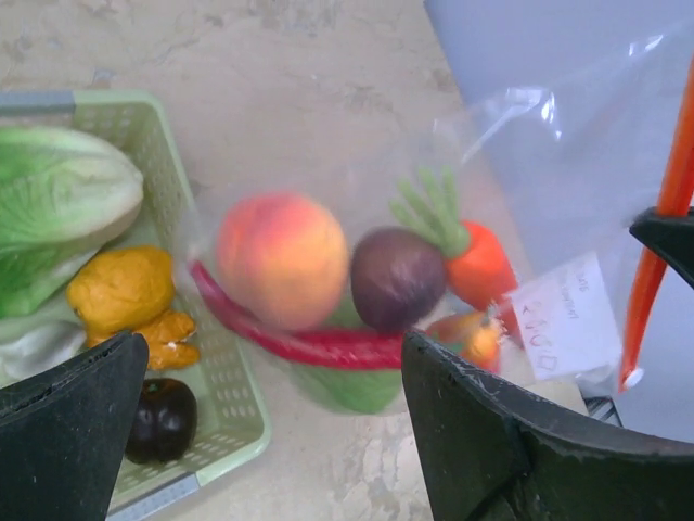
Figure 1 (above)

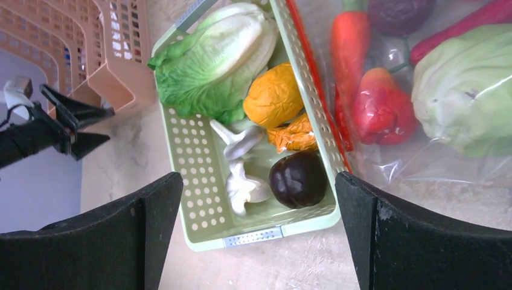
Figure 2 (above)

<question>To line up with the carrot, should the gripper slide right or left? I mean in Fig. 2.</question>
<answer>right</answer>
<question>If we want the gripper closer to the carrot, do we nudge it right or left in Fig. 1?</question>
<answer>right</answer>
